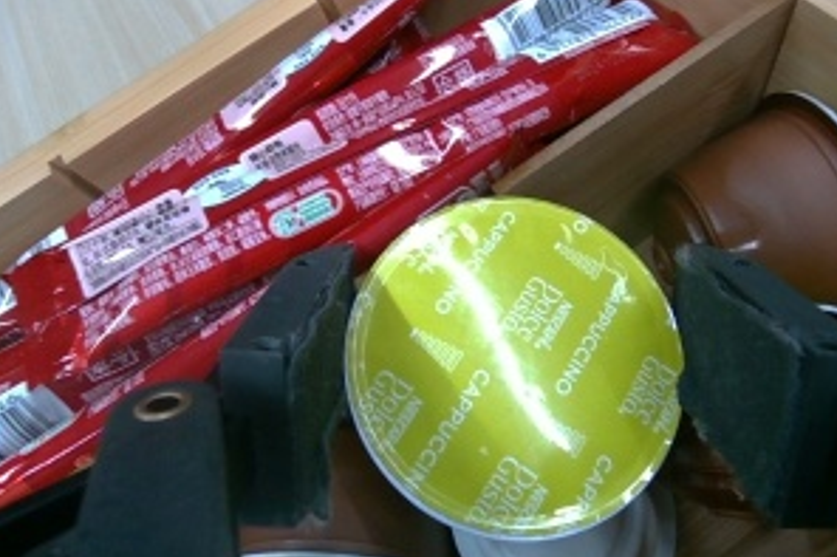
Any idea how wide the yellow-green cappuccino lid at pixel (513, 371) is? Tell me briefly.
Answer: The real width of the yellow-green cappuccino lid at pixel (513, 371) is roughly 1.8 inches.
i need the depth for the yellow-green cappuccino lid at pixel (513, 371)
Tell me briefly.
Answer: Along the camera's viewing axis, the yellow-green cappuccino lid at pixel (513, 371) is 3.2 inches out.
